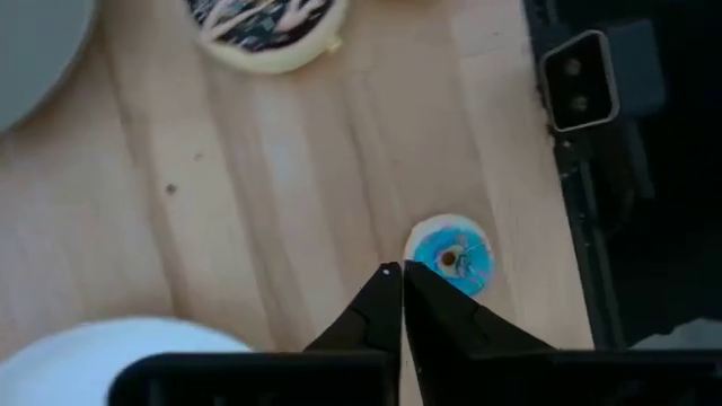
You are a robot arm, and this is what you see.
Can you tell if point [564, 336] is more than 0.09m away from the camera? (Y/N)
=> Y
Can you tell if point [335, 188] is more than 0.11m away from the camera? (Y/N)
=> Y
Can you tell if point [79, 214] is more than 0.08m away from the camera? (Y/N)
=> Y
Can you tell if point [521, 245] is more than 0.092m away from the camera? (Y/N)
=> Y
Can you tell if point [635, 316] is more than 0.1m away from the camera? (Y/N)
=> Y
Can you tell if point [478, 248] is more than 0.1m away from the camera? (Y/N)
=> Y
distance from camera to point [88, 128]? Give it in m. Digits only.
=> 0.194
